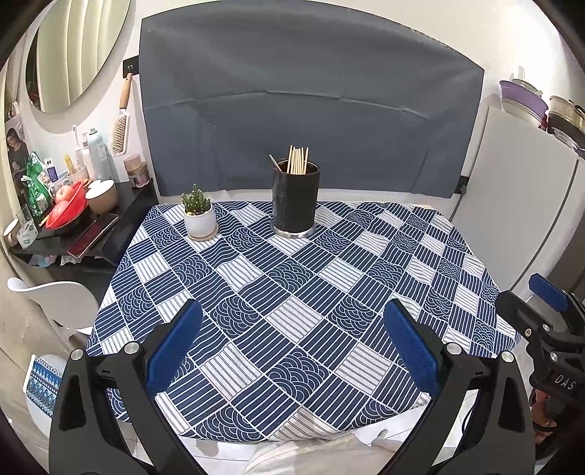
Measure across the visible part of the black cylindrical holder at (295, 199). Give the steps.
Real span ≈ 10.2 cm
Edges: (272, 197), (316, 201)
Span in pixels = √((316 - 272)² + (201 - 197)²) = 44 px
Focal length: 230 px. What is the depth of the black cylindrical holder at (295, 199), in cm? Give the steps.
Depth = focal length × real span / span in pixels = 230 × 10.2 / 44 = 53.3 cm
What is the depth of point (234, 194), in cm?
72.1
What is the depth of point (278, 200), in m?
0.511
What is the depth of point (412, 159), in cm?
69.3
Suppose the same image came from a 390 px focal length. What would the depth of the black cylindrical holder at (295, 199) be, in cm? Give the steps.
Depth = focal length × real span / span in pixels = 390 × 10.2 / 44 = 90.4 cm
